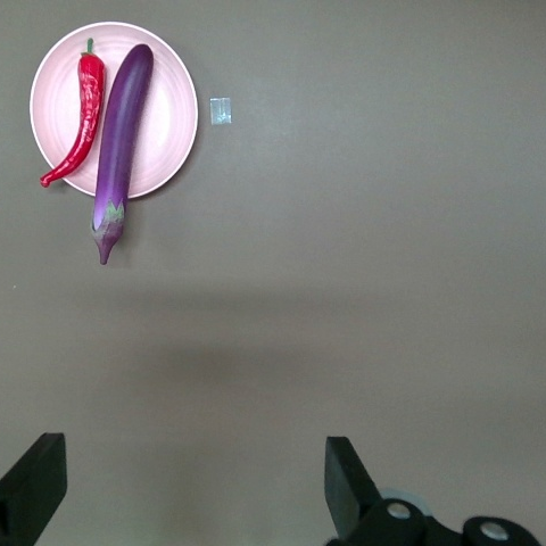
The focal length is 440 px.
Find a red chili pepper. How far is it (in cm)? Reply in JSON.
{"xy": [91, 68], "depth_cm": 50.1}
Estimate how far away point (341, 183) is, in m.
0.536
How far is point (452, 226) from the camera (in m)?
0.540
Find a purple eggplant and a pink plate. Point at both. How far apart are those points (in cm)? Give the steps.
Purple eggplant: at (124, 108), depth ≈ 49.2 cm
Pink plate: at (167, 131), depth ≈ 52.7 cm
Difference in the image plane ≈ 4.6 cm
Depth difference = 52.7 - 49.2 = 3.5 cm
Distance = sqrt(difference in the image plane^2 + depth difference^2) = sqrt(4.6^2 + 3.5^2) = 5.8 cm
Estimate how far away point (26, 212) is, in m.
0.557
